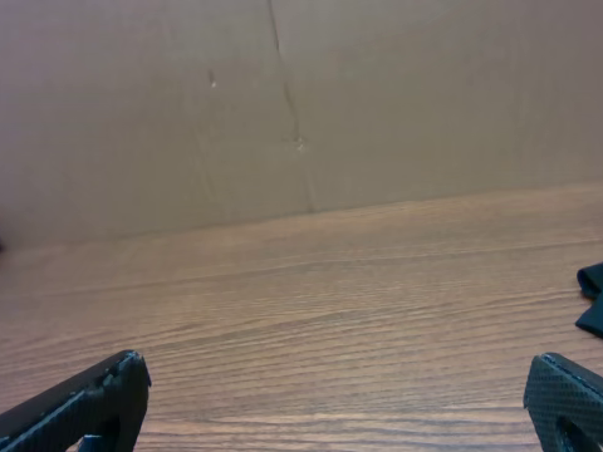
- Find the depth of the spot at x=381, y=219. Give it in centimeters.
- About 58.1 cm.
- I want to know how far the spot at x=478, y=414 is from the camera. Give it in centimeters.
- Depth: 27.4 cm.
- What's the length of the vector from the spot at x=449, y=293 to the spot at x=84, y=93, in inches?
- Just about 22.2 in.
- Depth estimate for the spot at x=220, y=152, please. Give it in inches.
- It's about 24.5 in away.
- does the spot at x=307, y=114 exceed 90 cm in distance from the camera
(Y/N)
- N.
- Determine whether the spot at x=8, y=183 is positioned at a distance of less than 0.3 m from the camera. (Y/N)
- N.
